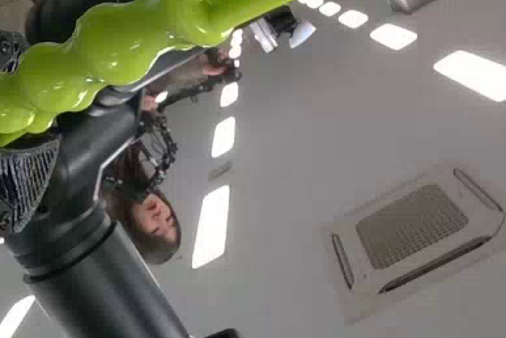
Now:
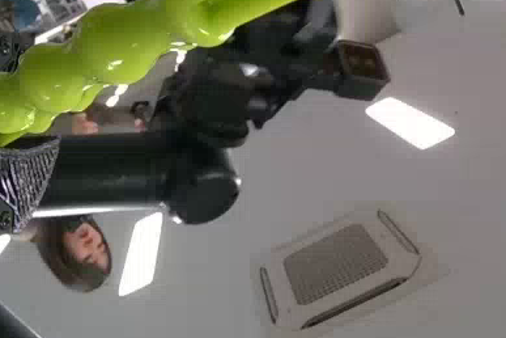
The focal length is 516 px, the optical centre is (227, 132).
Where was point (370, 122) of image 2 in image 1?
[438, 77]
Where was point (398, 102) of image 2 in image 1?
[469, 55]
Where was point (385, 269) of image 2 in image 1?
[465, 228]
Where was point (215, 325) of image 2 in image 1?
[289, 293]
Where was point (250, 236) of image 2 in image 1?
[319, 203]
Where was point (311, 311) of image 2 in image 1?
[389, 275]
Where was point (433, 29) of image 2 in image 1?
out of view
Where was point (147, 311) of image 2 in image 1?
[220, 281]
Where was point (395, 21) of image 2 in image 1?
out of view
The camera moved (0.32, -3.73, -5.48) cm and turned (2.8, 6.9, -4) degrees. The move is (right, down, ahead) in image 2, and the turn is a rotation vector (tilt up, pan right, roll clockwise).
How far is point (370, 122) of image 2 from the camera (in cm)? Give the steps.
In image 1: (438, 77)
Lens distortion: small
With the camera's turn undone = (438, 77) rotated by (-2.8, -6.9, 4) degrees = (370, 116)
Disparity in y = 116 - 122 = -6 px, too small to triangulate
Depth ~ 413.9 cm
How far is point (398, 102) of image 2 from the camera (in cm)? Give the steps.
In image 1: (469, 55)
Lens distortion: small
With the camera's turn undone = (469, 55) rotated by (-2.8, -6.9, 4) degrees = (400, 98)
Disparity in y = 98 - 102 = -4 px, too small to triangulate
Depth ~ 422.4 cm
